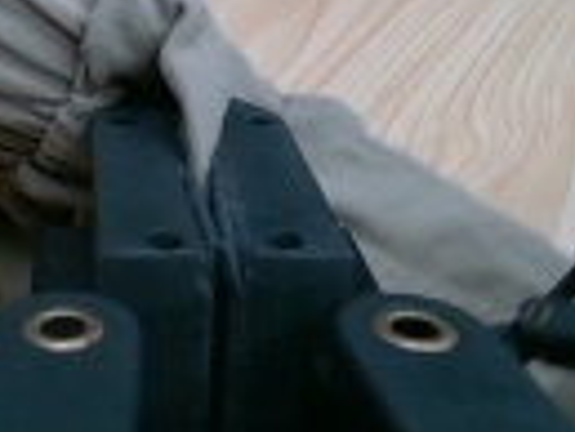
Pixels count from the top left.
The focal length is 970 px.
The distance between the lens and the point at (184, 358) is 8.0 cm.
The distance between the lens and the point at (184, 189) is 9.1 cm.
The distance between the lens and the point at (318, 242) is 8.3 cm.
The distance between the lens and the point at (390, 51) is 36.9 cm.
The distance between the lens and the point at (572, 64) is 39.8 cm.
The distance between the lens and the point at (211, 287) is 8.4 cm.
